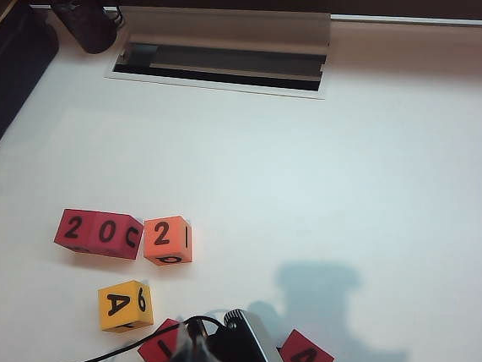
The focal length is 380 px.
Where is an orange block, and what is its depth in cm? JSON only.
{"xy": [168, 234], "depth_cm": 50.0}
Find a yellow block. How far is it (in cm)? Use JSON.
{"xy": [125, 302], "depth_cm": 47.7}
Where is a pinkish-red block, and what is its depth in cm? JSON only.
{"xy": [306, 361], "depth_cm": 40.9}
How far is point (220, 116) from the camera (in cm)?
61.7
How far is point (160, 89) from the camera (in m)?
0.665
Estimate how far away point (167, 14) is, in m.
0.667
